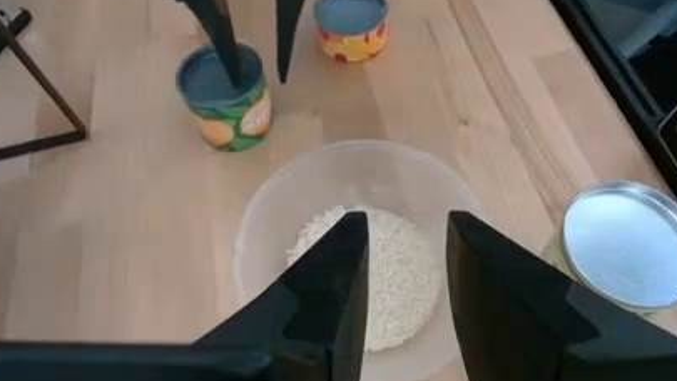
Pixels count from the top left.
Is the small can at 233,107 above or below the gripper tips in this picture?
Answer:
above
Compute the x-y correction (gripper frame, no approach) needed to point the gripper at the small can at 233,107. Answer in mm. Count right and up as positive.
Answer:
(-98, -56)
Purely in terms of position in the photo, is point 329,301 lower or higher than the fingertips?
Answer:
lower
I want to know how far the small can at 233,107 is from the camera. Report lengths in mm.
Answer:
386
